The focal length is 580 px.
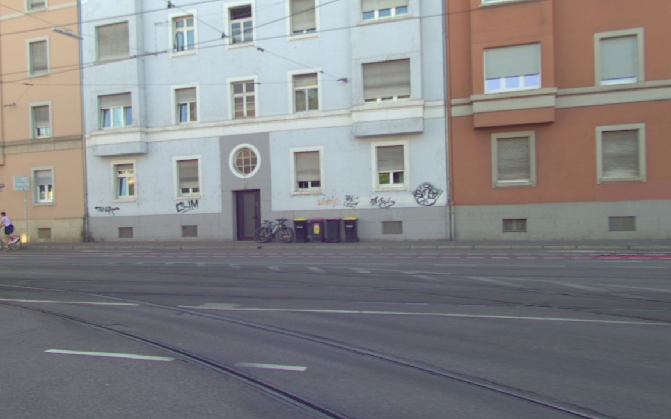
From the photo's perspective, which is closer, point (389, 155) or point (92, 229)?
point (389, 155)

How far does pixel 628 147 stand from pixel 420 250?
8359 mm

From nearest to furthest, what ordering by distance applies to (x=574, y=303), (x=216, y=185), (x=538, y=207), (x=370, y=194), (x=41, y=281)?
(x=574, y=303)
(x=41, y=281)
(x=538, y=207)
(x=370, y=194)
(x=216, y=185)

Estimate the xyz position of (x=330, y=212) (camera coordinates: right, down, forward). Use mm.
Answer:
(-260, 138, 25547)

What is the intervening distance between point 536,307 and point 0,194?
3029 cm

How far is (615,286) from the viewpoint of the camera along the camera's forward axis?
10.5 m

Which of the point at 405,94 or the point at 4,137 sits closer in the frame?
the point at 405,94

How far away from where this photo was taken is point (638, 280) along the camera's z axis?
11346mm

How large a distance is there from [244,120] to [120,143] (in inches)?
250

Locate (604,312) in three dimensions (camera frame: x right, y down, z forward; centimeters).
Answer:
(344, 131, 804)

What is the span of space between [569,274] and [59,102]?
26.2m

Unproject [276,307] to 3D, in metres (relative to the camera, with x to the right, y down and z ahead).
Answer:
(-0.91, 1.45, 8.79)

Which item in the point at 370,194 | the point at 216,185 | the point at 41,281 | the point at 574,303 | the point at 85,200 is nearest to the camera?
the point at 574,303

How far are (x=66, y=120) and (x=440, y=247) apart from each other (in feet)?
65.0

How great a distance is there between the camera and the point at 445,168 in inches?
961

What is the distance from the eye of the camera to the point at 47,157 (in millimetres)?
29168

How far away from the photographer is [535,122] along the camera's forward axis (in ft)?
75.6

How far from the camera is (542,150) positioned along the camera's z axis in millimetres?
23588

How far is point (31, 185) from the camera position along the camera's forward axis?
29425mm

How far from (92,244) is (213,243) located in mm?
6858

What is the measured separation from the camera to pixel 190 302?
9276 mm

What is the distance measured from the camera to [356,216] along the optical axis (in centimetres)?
2525
